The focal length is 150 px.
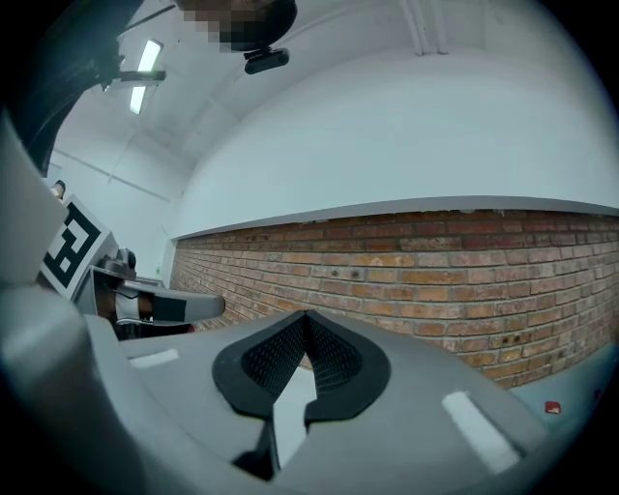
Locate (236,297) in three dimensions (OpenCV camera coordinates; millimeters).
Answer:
(-464, 353, 864)

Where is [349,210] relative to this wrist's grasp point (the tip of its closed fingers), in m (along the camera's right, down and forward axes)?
(0.157, -0.172, 0.400)

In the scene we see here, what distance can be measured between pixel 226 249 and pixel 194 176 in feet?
6.864

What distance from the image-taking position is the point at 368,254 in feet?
1.744

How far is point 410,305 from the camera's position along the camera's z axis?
41.2 centimetres

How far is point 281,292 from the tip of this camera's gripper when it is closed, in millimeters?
628

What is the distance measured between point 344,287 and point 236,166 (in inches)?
47.31

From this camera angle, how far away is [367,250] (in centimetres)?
54.0

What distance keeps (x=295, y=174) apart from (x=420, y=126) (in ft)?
1.869

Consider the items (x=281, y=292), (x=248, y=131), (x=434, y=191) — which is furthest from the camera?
(x=248, y=131)

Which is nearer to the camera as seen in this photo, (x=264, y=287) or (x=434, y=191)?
(x=434, y=191)

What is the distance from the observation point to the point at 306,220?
658 mm

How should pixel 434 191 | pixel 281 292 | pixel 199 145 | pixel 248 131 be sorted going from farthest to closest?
pixel 199 145
pixel 248 131
pixel 281 292
pixel 434 191

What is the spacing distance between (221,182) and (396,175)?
1.321 meters

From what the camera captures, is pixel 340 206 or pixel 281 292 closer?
pixel 340 206

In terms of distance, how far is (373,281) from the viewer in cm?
49.8

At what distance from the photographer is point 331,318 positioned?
0.095 meters

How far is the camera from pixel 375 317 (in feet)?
1.509

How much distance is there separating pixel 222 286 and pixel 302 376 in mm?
824

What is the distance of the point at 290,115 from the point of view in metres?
0.868

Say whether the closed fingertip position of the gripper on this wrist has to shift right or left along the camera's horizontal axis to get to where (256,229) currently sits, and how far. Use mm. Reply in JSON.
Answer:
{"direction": "left", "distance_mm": 324}

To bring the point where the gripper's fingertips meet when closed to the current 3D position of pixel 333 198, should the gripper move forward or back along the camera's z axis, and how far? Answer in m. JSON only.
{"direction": "forward", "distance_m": 0.401}

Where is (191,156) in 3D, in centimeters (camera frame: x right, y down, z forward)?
(-236.4, -176.6, 222.0)

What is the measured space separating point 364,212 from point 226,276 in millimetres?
992

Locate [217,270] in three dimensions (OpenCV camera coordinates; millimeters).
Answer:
(-743, 222, 1075)

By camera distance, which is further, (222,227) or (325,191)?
(222,227)

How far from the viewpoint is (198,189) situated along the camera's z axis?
1.585 m
